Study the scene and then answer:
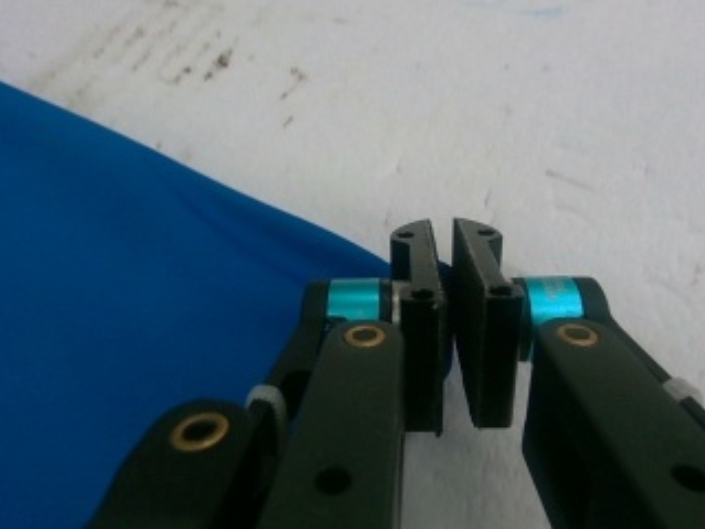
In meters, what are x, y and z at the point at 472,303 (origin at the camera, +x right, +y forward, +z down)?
(0.022, 0.088, 0.007)

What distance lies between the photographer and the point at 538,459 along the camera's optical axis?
72 mm

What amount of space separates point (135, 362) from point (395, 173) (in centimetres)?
8.6

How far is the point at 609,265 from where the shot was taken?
11.5 cm

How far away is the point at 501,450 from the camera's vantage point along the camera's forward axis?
0.324 feet

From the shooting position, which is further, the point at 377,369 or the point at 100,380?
the point at 100,380

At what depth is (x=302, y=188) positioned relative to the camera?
5.68 inches

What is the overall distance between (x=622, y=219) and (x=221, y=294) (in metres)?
0.107

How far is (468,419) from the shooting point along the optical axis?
0.320ft

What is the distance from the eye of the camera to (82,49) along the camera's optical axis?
20.0 centimetres

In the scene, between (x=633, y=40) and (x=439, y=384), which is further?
(x=633, y=40)

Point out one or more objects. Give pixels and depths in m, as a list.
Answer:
- cloth (93,274): 0.141 m

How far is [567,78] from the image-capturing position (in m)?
0.146

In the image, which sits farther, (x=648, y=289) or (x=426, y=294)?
(x=648, y=289)

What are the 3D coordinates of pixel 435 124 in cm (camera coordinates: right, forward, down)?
(2.6, 14.7, -4.4)

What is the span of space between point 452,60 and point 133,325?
128mm

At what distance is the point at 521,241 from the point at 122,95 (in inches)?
5.94

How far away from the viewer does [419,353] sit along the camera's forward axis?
84 millimetres
